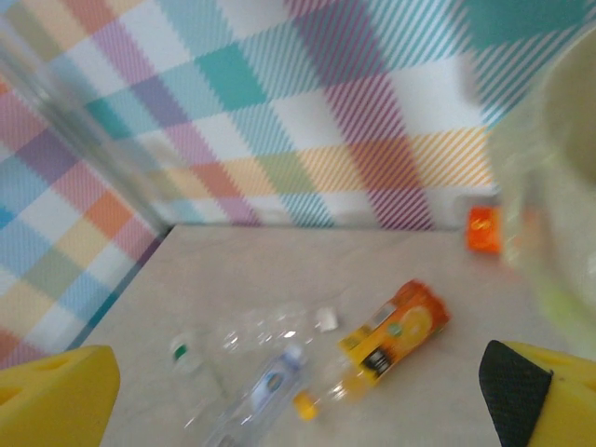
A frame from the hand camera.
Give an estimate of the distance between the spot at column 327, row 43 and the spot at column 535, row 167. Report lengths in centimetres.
31.4
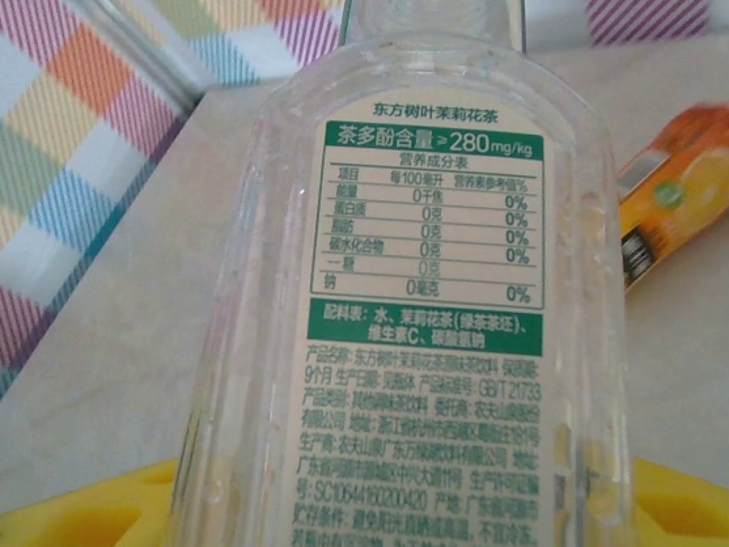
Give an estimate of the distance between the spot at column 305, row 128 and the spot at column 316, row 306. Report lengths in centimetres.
2.6
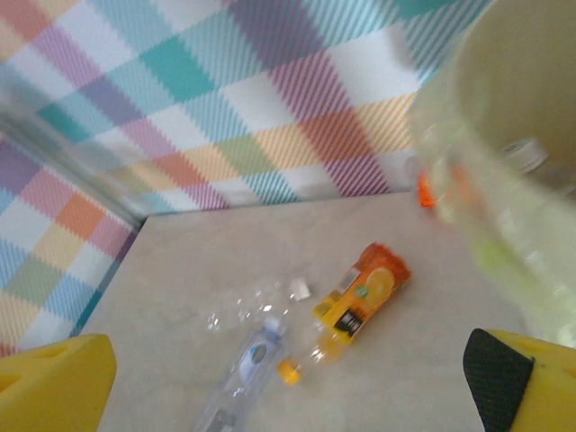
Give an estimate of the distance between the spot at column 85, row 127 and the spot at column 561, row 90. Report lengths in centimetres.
73.6
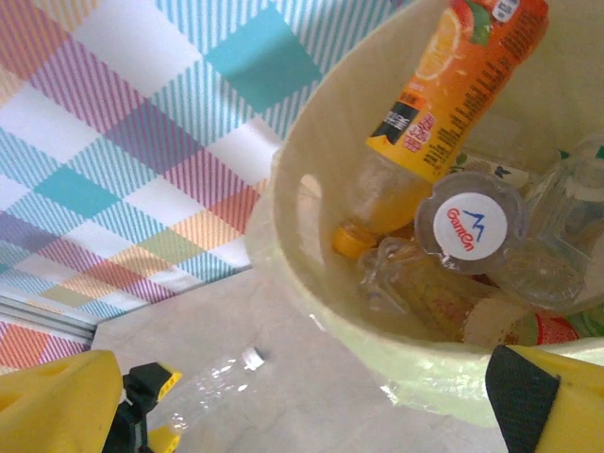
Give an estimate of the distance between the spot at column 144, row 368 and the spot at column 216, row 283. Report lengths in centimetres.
24.7
